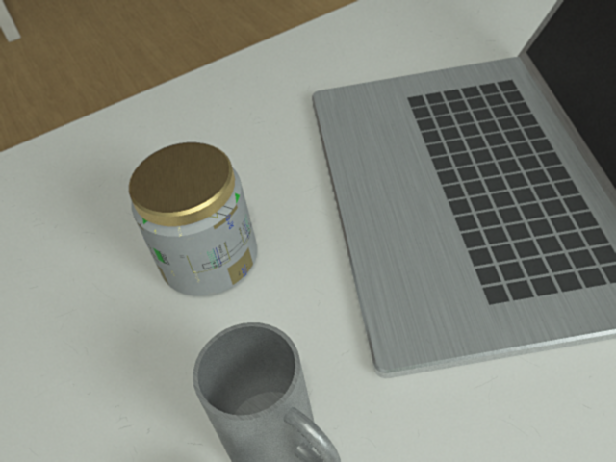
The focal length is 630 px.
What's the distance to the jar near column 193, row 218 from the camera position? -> Approx. 46.4 centimetres
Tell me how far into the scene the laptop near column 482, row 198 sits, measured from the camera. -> Approx. 55.6 centimetres
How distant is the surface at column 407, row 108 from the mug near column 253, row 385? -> Approx. 33.6 centimetres
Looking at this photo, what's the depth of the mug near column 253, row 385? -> Approx. 45.5 centimetres
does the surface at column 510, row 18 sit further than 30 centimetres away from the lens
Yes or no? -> Yes
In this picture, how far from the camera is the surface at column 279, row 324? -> Approx. 50.9 centimetres
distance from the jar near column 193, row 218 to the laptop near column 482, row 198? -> Approx. 25.5 centimetres
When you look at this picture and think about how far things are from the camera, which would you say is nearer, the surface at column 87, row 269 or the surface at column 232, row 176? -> The surface at column 232, row 176
